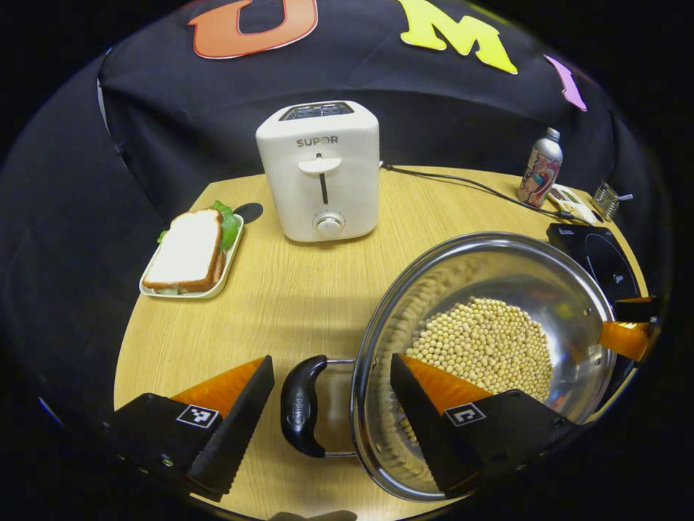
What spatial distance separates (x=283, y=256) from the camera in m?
0.26

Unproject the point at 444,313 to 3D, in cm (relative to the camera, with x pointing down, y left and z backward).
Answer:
(5.9, -9.6, -20.8)

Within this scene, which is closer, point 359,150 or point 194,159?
point 359,150

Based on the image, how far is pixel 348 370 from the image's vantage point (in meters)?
0.18

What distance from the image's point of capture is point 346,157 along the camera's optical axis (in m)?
0.19

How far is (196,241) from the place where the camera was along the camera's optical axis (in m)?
0.23

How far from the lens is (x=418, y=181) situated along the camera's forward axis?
1.245 feet

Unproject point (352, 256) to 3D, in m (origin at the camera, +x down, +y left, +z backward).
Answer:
(-0.005, -0.006, -0.263)

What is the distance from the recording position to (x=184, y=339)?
7.36 inches

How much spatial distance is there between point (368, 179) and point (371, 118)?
0.07m

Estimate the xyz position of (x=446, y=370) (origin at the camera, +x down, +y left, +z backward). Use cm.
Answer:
(11.0, -9.0, -17.1)

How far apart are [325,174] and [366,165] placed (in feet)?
0.13

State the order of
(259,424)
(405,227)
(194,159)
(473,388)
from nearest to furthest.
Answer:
(473,388) → (259,424) → (405,227) → (194,159)

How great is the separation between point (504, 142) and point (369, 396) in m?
0.71

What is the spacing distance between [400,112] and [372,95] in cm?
7.5

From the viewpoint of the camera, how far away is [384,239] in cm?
27.9

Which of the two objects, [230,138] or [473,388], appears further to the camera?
[230,138]

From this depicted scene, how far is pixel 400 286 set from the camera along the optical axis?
0.16 meters

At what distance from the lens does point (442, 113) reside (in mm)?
394

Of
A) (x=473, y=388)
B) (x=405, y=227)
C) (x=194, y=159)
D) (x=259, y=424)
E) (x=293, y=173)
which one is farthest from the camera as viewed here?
(x=194, y=159)

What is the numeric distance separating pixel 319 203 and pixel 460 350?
0.696 ft

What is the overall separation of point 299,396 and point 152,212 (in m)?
0.62

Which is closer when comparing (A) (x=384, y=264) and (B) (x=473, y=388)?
(B) (x=473, y=388)
